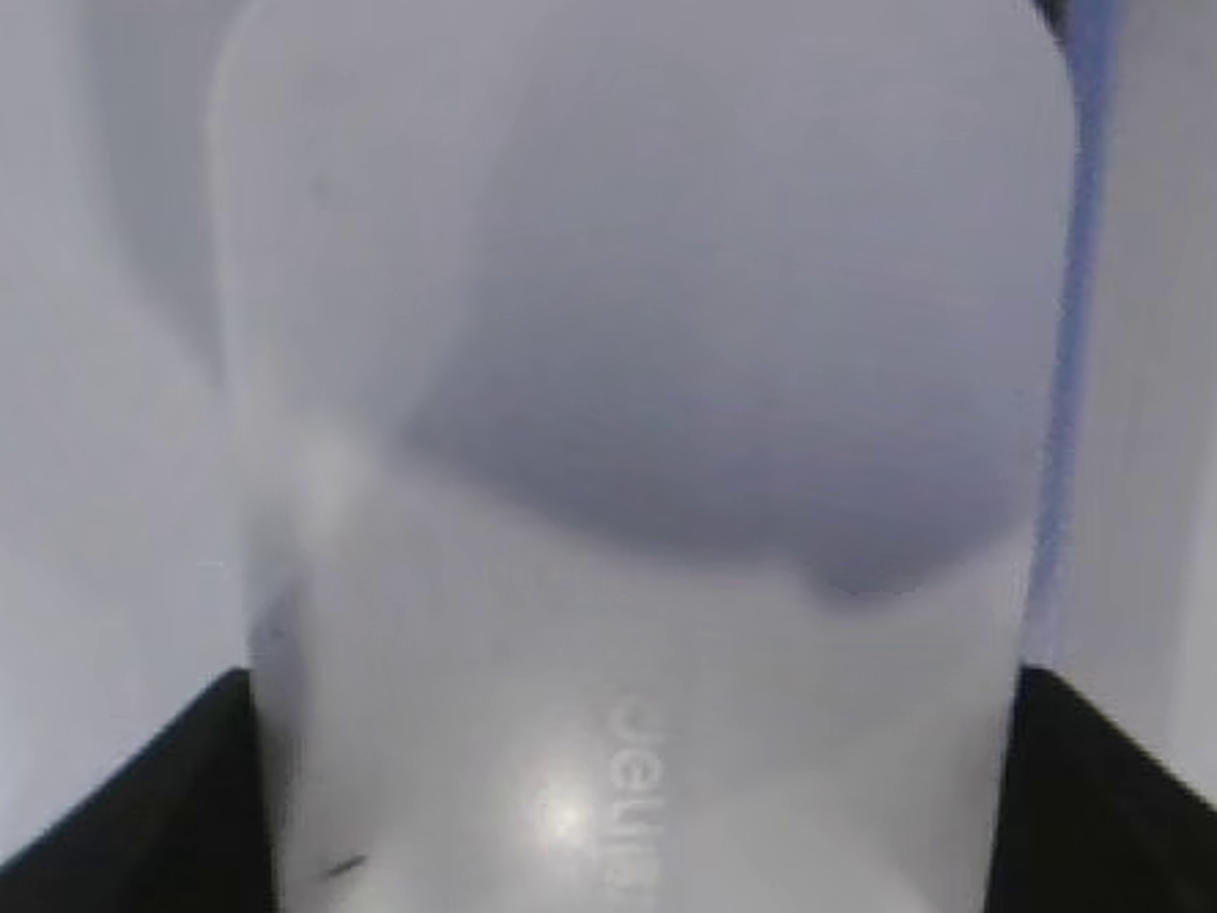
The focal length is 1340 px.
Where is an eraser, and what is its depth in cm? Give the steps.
Position in the image: (637, 409)
Opposite edges: (248, 544), (1029, 544)
Size in the image = 1029 - 248 = 781 px
Physical size ~ 6.0 cm
Distance = focal length * physical size / size in the image = 1340 * 6.0 / 781 = 10.3 cm
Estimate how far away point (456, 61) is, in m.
0.09
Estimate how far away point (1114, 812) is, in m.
0.09
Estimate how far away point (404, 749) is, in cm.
10.9
